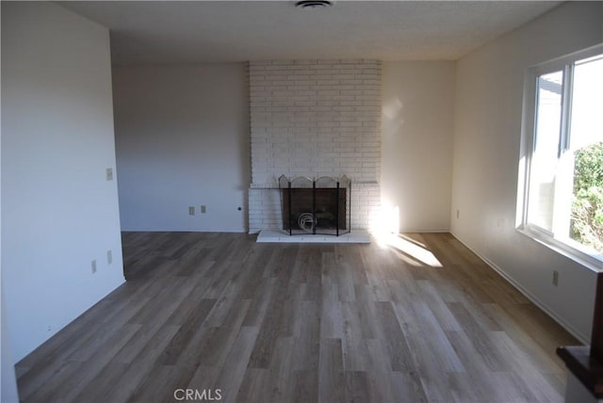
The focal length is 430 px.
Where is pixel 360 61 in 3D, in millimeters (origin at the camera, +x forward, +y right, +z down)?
(5781, 793, -1885)

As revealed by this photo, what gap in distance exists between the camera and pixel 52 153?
3.06 meters

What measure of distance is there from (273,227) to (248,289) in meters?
2.29

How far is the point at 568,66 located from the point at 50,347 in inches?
165

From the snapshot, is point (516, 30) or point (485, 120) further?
point (485, 120)

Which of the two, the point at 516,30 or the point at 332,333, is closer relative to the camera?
the point at 332,333

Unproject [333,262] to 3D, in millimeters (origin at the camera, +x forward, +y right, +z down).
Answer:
(4766, 350, 675)

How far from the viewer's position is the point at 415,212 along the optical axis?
6113 mm

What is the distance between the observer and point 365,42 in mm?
4590

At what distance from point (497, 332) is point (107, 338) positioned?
2.72m

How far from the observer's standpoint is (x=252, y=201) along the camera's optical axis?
614 cm

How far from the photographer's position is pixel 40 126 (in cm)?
293

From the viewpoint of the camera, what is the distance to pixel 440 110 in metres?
5.91

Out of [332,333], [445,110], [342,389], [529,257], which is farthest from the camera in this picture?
[445,110]

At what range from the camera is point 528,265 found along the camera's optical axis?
369 cm

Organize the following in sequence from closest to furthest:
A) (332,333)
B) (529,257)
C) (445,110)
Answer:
(332,333), (529,257), (445,110)

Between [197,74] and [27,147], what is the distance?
352 cm

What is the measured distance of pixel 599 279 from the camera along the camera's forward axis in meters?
0.87

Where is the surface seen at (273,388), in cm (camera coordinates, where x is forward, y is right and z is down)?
(238, -15, 104)

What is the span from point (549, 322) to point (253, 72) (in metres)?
4.52

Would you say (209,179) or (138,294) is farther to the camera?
(209,179)

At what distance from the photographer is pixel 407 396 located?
2.28 metres

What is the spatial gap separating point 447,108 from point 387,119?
82 cm
